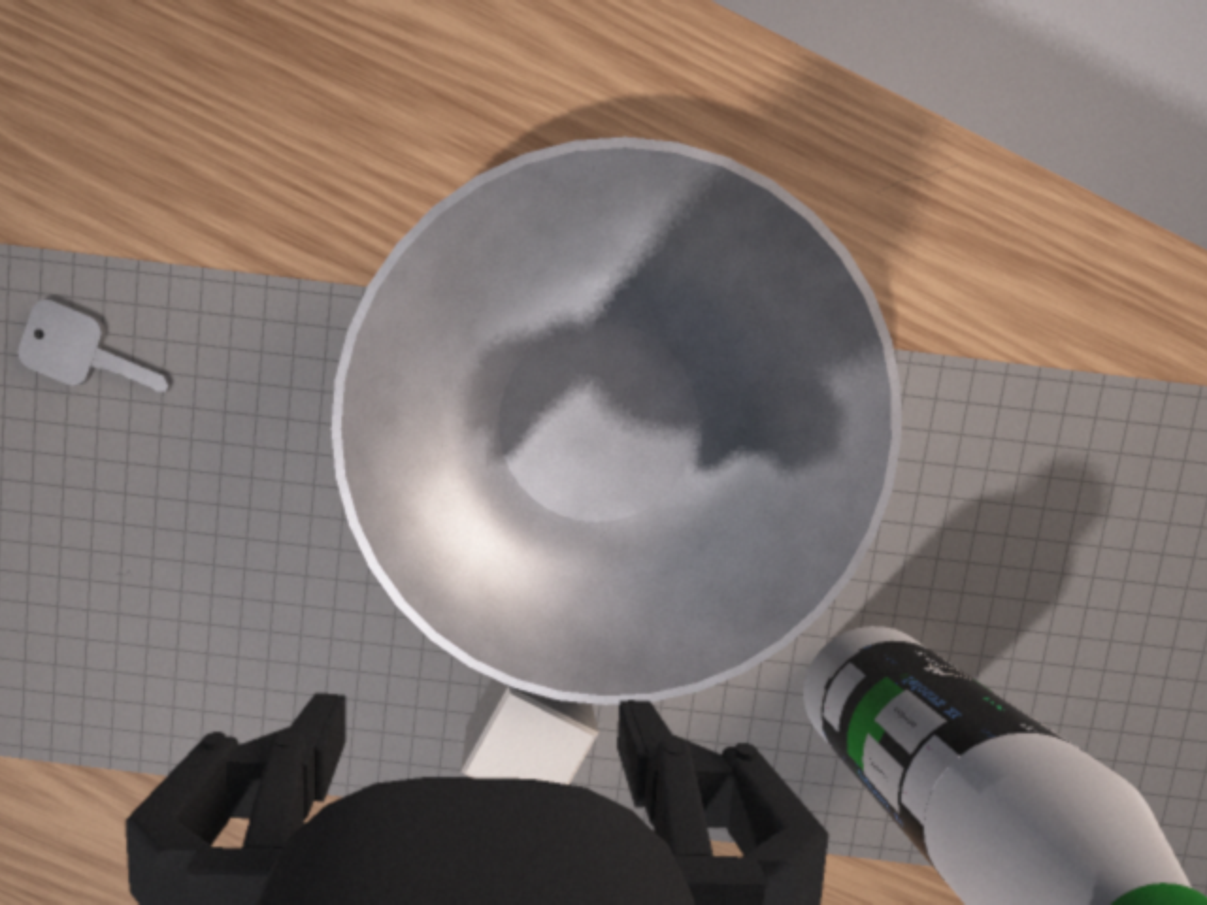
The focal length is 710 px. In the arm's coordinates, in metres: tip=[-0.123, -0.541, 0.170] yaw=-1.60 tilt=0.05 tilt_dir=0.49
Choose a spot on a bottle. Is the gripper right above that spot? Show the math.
Bottle: pixel (985, 783)
Spot straight below the gripper: (490, 615)
Offset right in the picture ≈ 0.133 m
Offset up in the picture ≈ -0.017 m
Picture right, in the arm's axes = (cos(yaw), sin(yaw)) = (cos(-1.60), sin(-1.60)) = (-0.029, -1.000)
Picture up, in the arm's axes = (-sin(yaw), cos(yaw)) = (1.000, -0.029)
Move = offset right × picture right + offset up × picture up = 0.133 × (-0.029, -1.000) + (-0.017) × (1.000, -0.029) = (-0.021, -0.133) m
Goal = tip + move = (-0.123, -0.541) + (-0.021, -0.133) = (-0.144, -0.674) m
Length of the move = √((-0.021)² + (-0.133)²) = 0.135 m
Lined up (within 0.02 m)? 0.135 ≥ 0.02, so no
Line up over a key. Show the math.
Key: pixel (76, 347)
Spot straight below the gripper: (490, 615)
Offset right in the picture ≈ -0.159 m
Offset up in the picture ≈ 0.089 m
Picture right, in the arm's axes = (cos(yaw), sin(yaw)) = (cos(-1.60), sin(-1.60)) = (-0.029, -1.000)
Picture up, in the arm's axes = (-sin(yaw), cos(yaw)) = (1.000, -0.029)
Move = offset right × picture right + offset up × picture up = -0.159 × (-0.029, -1.000) + 0.089 × (1.000, -0.029) = (0.094, 0.156) m
Goal = tip + move = (-0.123, -0.541) + (0.094, 0.156) = (-0.029, -0.385) m
Length of the move = √(0.094² + 0.156²) = 0.182 m
Lined up before the move (within 0.02 m)? 0.182 ≥ 0.02, so no
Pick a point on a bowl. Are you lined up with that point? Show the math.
Bowl: pixel (617, 421)
Spot straight below the gripper: (490, 615)
Offset right in the picture ≈ 0.045 m
Offset up in the picture ≈ 0.068 m
Picture right, in the arm's axes = (cos(yaw), sin(yaw)) = (cos(-1.60), sin(-1.60)) = (-0.029, -1.000)
Picture up, in the arm's axes = (-sin(yaw), cos(yaw)) = (1.000, -0.029)
Move = offset right × picture right + offset up × picture up = 0.045 × (-0.029, -1.000) + 0.068 × (1.000, -0.029) = (0.067, -0.047) m
Goal = tip + move = (-0.123, -0.541) + (0.067, -0.047) = (-0.056, -0.588) m
Length of the move = √(0.067² + (-0.047)²) = 0.082 m
Lined up (within 0.02 m)? 0.082 ≥ 0.02, so no
